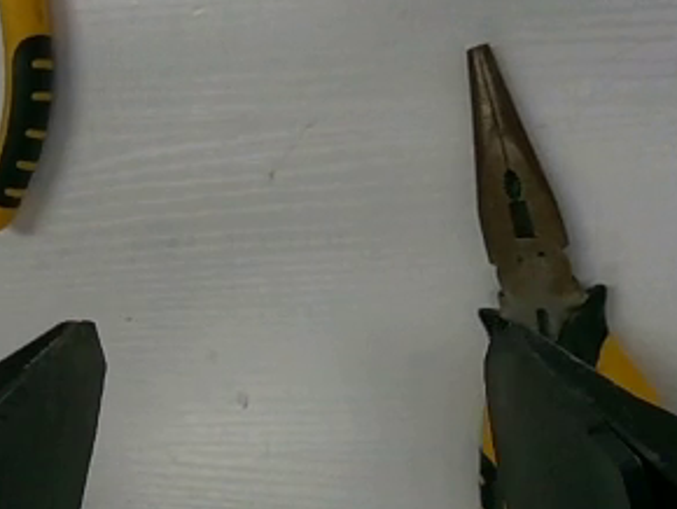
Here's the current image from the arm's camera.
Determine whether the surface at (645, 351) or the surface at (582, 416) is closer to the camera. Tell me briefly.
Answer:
The surface at (582, 416).
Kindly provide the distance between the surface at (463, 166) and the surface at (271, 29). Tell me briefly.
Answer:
About 64 mm, straight-line.
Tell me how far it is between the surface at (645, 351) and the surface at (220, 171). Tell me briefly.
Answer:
Close to 125 mm.
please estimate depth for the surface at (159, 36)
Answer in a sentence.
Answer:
The depth is 256 mm.
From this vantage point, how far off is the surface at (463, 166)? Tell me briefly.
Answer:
Estimated at 249 mm.
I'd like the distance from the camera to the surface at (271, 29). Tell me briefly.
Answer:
Roughly 250 mm.
